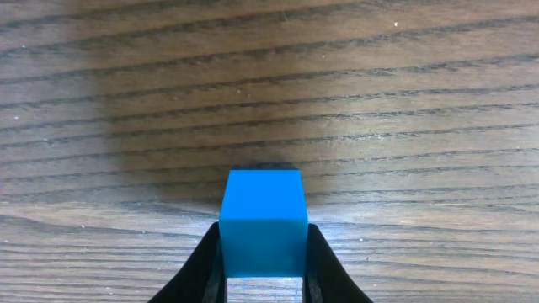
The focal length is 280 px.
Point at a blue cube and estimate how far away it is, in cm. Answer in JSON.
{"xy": [263, 218], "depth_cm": 7.7}
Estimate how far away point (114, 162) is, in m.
0.10
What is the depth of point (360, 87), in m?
0.09
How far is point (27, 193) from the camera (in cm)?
10.7
